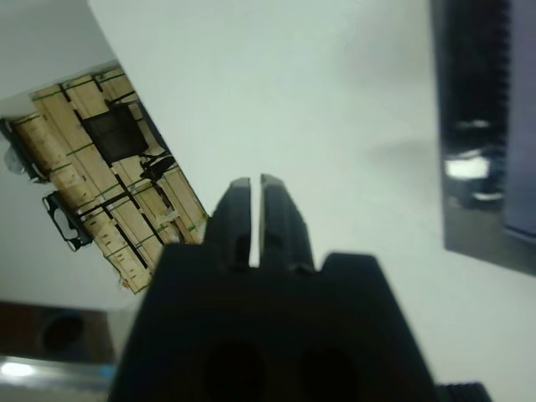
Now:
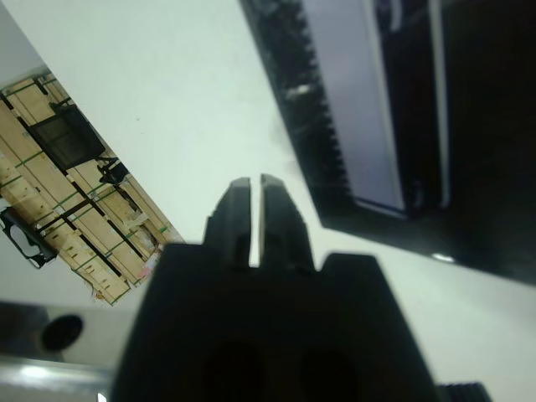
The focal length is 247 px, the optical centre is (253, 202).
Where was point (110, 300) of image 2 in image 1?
[135, 289]
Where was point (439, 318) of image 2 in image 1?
[523, 349]
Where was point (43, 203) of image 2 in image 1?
[87, 191]
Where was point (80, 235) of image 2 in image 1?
[116, 225]
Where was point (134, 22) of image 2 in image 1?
[244, 39]
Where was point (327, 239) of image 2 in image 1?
[411, 260]
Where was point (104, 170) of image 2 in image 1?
[145, 166]
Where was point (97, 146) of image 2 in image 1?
[141, 144]
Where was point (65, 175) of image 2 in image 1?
[110, 167]
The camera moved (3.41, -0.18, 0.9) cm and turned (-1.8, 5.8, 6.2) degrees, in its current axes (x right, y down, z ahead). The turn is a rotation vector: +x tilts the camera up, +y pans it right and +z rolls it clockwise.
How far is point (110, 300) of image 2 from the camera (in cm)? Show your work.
Match in image 1: (135, 289)
Lens distortion: small
With the camera's turn undone = (135, 289) rotated by (1.8, -5.8, -6.2) degrees = (115, 299)
Parallax in x = 115 − 110 = 5 px, too small to triangulate
Depth ≈ 247.3 cm
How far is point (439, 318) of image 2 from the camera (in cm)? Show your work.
Match in image 1: (523, 349)
Lens distortion: too large to triangulate
Depth ≈ 10.9 cm
